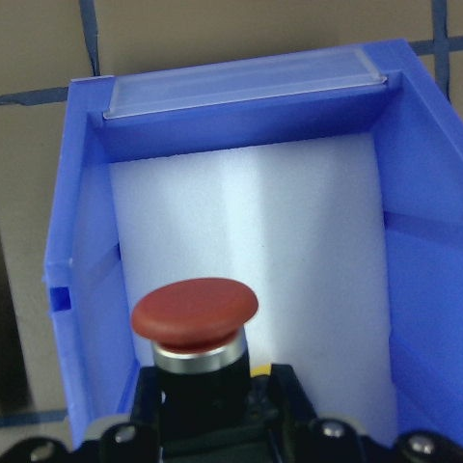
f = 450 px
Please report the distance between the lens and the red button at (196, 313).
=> 14.4 centimetres
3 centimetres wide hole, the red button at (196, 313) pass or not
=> nope
